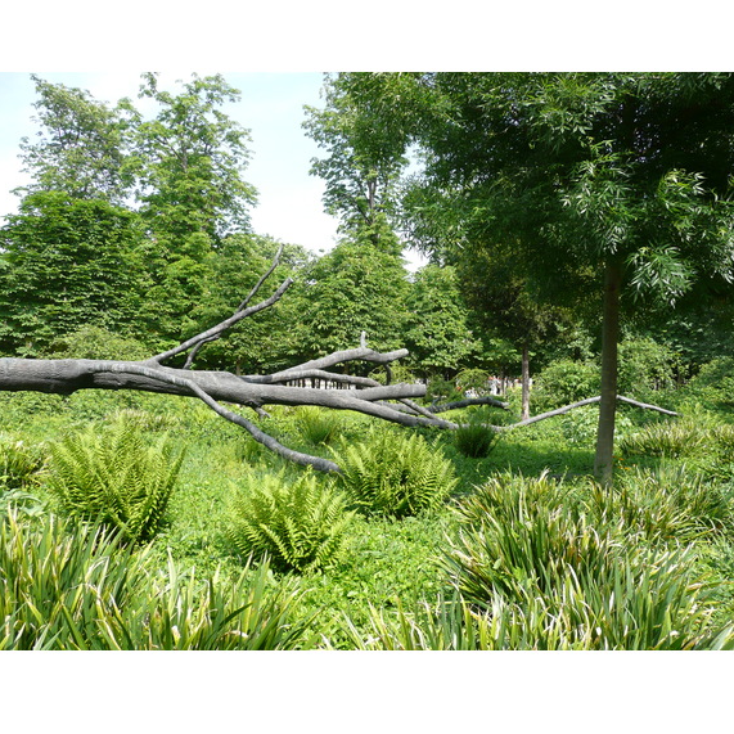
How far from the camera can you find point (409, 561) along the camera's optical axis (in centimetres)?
242

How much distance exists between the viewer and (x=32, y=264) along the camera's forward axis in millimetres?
7140

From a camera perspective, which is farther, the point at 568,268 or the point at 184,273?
the point at 184,273

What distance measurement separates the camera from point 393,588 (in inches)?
84.0

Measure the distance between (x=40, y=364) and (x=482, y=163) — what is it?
3.72 metres

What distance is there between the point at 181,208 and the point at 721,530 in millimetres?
8768

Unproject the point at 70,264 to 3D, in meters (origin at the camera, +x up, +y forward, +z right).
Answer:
(1.85, 7.46, -5.33)

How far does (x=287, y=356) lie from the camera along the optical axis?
31.0 feet

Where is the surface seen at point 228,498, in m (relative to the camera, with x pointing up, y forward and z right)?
(-1.02, 3.26, -1.08)

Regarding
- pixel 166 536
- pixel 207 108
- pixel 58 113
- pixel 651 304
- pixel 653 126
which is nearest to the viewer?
pixel 166 536

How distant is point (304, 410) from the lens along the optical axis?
7361 millimetres

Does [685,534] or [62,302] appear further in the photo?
[62,302]

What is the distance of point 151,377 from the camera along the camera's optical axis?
293cm

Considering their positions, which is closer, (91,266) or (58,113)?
(58,113)

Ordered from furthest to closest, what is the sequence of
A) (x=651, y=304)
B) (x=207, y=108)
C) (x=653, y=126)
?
(x=207, y=108), (x=651, y=304), (x=653, y=126)

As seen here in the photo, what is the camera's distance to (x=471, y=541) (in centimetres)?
234

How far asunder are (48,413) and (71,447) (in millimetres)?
5831

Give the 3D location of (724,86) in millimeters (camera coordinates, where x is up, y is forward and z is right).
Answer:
(1921, 2790, 2450)

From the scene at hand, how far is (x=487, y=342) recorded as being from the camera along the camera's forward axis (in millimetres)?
12663

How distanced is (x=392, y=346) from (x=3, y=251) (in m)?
7.51

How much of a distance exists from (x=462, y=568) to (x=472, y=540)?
1.13ft

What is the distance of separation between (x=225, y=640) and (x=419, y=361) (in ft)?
36.2

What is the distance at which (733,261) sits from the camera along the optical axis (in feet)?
9.64
